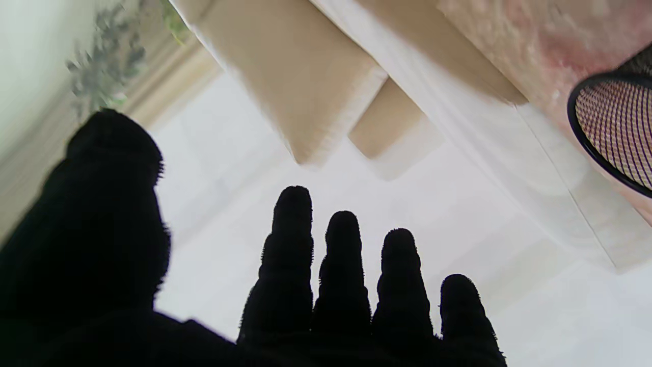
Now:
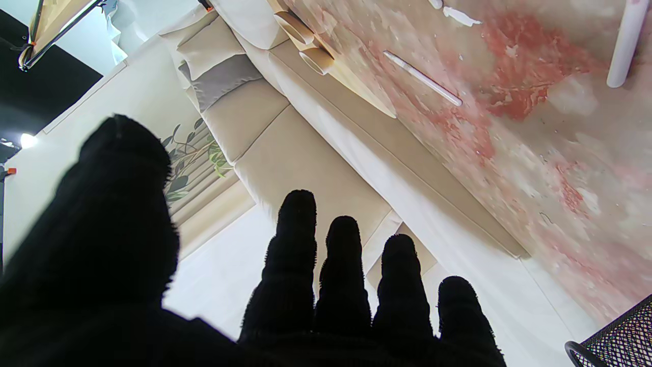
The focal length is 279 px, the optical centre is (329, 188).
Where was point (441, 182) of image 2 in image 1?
[434, 27]
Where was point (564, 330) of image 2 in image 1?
[554, 173]
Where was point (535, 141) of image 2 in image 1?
out of view
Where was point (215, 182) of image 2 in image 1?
[176, 52]
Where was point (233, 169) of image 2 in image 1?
[194, 34]
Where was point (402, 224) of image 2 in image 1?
[388, 79]
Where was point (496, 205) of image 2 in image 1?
[495, 36]
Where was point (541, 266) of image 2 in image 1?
[536, 111]
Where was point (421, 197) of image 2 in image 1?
[410, 46]
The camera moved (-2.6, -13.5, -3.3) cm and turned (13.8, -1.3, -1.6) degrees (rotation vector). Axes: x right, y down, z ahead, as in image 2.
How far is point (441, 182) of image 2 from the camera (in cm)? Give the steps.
Match in image 1: (434, 27)
Lens distortion: small
With the camera's turn undone = (434, 27) rotated by (-13.8, 1.3, 1.6) degrees = (434, 109)
Parallax in y = 109 − 182 = -73 px
Pixels from centre = 109 − 188 = -79 px
Depth = (focal length × move down − pixels from centre × move ahead) / parallax = (279 × (-13.5) − (-79) × (-3.3)) / (-73) = (-3766.5 − 260.7) / (-73) = -4027.2 / (-73) = 55.2 cm
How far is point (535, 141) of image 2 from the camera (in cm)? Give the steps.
Match in image 1: out of view, so can't triangulate
Estimated depth ≈ 25.6 cm
